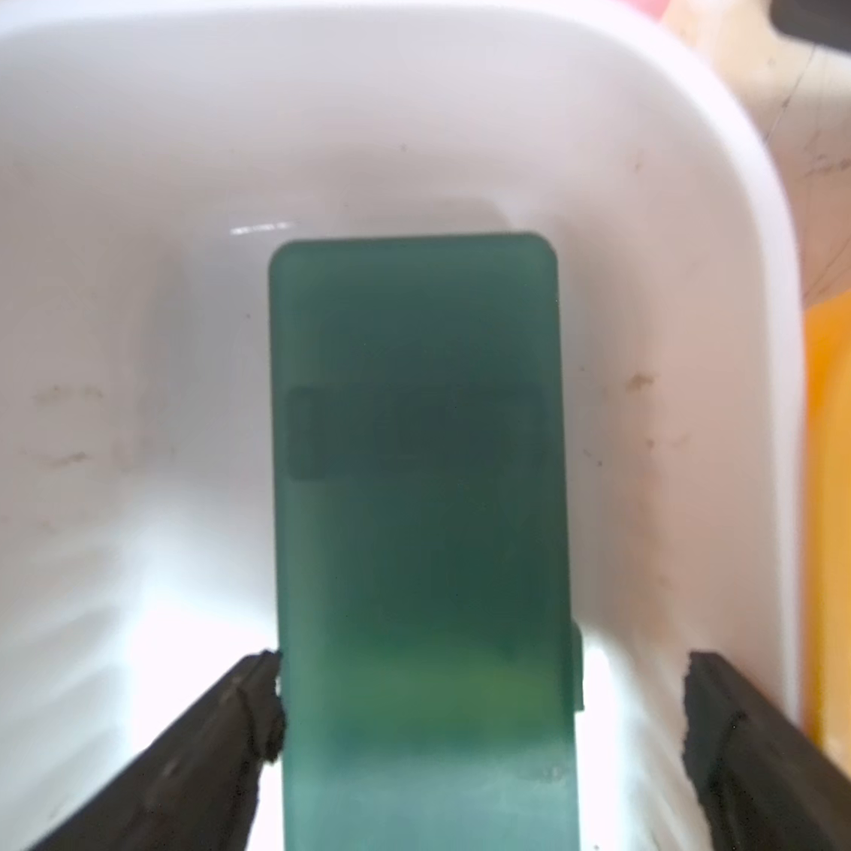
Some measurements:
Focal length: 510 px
The alignment correction needed for the dark green pencil case at [419, 457] in the gripper's own frame is 0 in left and 1 in up.
Only counting the approach direction, the dark green pencil case at [419, 457] is forward of the fingertip plane by 1 in.
